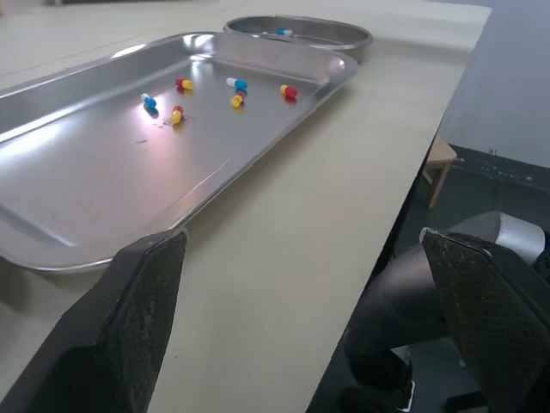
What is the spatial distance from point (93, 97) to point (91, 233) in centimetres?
17.9

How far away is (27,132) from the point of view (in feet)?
0.810

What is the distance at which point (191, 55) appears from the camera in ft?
1.232

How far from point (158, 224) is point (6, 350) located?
0.068 metres

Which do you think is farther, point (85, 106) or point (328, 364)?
point (85, 106)

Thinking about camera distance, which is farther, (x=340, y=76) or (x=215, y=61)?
(x=215, y=61)

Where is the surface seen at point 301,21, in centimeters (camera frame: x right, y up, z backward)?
(2.8, 23.7, -43.5)

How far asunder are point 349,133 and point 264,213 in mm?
109

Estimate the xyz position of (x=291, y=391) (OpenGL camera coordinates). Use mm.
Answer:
(4, -63, -114)

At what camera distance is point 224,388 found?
0.365 ft

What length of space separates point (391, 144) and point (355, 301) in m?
0.139

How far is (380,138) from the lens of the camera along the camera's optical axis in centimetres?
24.8

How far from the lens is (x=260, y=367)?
119 millimetres

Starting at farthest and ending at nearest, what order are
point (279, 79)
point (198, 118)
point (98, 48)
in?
point (98, 48)
point (279, 79)
point (198, 118)

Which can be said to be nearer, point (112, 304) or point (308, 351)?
point (112, 304)

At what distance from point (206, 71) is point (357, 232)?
0.261 m

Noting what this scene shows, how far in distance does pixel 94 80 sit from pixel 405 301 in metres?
0.400

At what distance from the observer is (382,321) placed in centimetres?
44.3

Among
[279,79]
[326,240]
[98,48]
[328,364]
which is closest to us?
[328,364]

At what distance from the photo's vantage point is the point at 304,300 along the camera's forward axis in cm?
14.1

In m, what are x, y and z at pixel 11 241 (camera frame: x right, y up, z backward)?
(-0.107, -0.014, -0.133)

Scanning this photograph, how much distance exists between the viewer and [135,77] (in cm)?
32.9

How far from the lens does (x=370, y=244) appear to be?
16.7 cm
